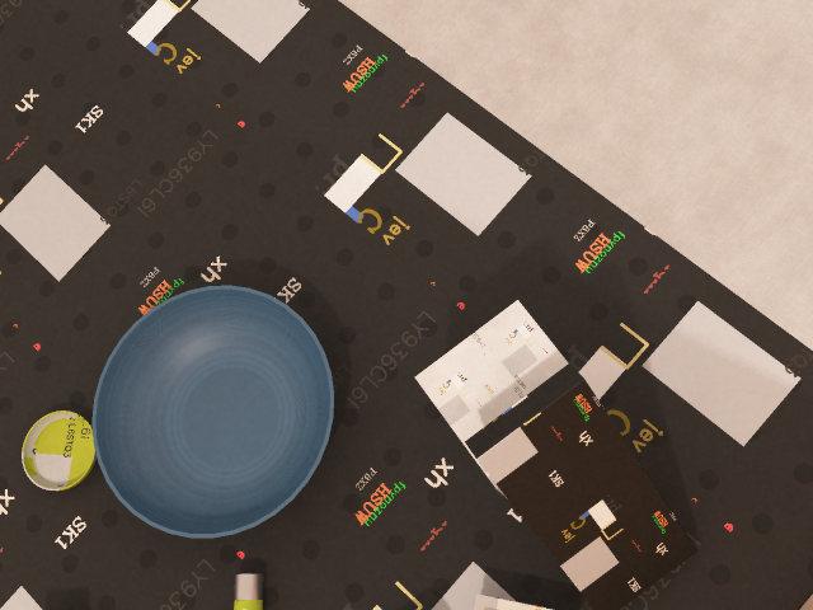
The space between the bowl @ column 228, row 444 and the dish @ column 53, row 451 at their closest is 2.8 cm.
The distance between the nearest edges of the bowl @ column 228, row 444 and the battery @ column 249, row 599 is 3.4 cm.
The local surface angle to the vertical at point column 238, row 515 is 42°.
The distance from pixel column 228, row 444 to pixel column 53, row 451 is 14.9 cm.
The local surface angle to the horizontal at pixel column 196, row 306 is 57°.
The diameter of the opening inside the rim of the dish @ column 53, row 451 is 6.1 cm.
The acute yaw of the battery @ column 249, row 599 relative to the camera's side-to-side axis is 89°.
